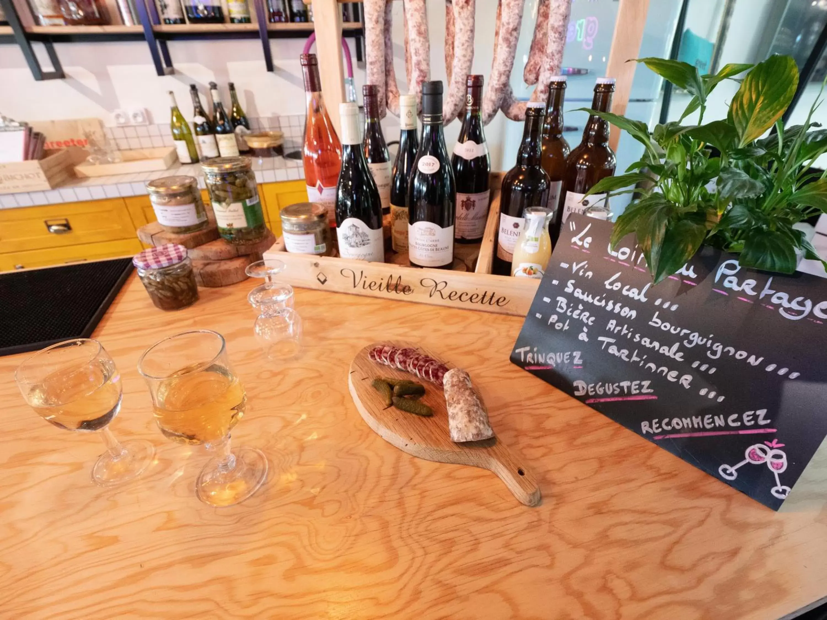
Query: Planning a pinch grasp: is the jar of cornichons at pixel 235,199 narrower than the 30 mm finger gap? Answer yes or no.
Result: no
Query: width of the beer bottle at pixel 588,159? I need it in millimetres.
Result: Approximately 71 mm.
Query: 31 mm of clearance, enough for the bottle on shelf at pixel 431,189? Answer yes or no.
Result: no
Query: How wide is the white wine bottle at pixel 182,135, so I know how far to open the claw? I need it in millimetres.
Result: Looks like 78 mm.
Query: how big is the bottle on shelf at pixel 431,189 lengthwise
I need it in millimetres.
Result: Best guess, 277 mm.
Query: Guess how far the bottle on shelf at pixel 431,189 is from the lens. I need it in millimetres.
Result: Maybe 752 mm.
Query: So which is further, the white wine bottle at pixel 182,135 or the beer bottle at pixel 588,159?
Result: The white wine bottle is farther.
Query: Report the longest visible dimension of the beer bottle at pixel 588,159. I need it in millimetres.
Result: 268 mm or so.
